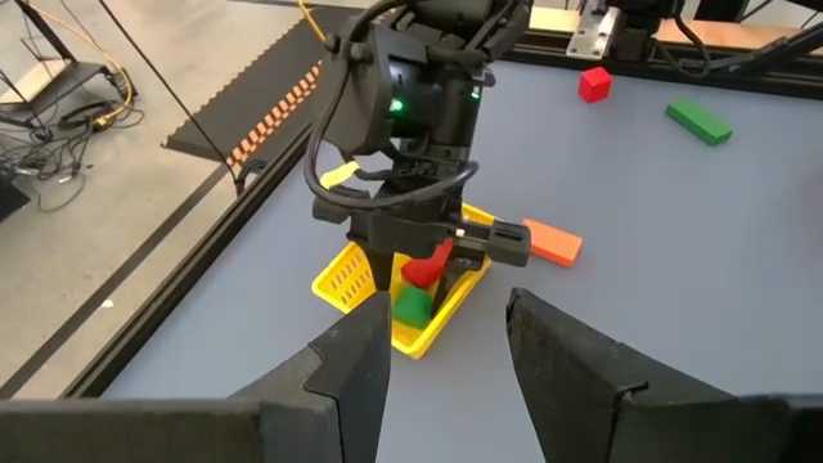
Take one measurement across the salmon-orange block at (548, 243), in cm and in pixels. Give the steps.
Real size ~ 3.4 cm
Opposite edges: (543, 258), (554, 228)
Size in pixels = sqrt((554 - 543)**2 + (258 - 228)**2) = 32 px
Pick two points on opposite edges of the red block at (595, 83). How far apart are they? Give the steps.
Real size ~ 4.4 cm
Opposite edges: (595, 68), (595, 102)
Size in pixels = 102 - 68 = 34 px
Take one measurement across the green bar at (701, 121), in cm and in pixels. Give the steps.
Real size ~ 8.0 cm
Opposite edges: (672, 101), (726, 139)
Size in pixels = sqrt((726 - 672)**2 + (139 - 101)**2) = 66 px
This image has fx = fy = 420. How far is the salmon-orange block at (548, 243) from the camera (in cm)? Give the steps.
Depth = focal length * real size / size in pixels = 420 * 3.4 / 32 = 44.6 cm
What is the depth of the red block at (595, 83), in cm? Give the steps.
Depth = focal length * real size / size in pixels = 420 * 4.4 / 34 = 54.4 cm
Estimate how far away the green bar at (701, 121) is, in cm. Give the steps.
Depth = focal length * real size / size in pixels = 420 * 8.0 / 66 = 50.9 cm
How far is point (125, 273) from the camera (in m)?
1.663
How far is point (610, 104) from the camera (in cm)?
56.3
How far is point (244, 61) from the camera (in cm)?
254.1
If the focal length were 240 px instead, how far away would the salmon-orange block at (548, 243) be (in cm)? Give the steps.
Depth = focal length * real size / size in pixels = 240 * 3.4 / 32 = 25.5 cm
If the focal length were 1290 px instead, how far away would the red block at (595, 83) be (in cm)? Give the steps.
Depth = focal length * real size / size in pixels = 1290 * 4.4 / 34 = 166.9 cm
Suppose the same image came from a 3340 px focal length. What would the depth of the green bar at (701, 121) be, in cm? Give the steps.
Depth = focal length * real size / size in pixels = 3340 * 8.0 / 66 = 404.8 cm
